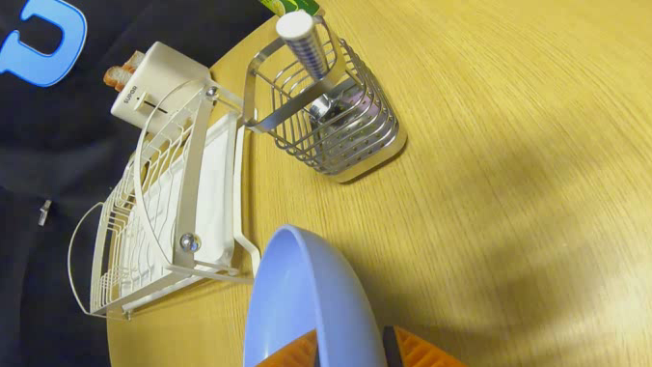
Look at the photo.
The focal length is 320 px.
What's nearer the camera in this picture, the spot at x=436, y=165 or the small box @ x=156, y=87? the spot at x=436, y=165
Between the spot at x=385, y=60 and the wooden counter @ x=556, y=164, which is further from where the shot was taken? the spot at x=385, y=60
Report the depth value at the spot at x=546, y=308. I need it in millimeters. 120 millimeters
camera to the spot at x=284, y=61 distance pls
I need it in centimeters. 41.8 centimeters
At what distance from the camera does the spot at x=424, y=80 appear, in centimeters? 24.3 centimeters
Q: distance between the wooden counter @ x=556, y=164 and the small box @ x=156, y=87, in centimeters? 51.1 centimeters
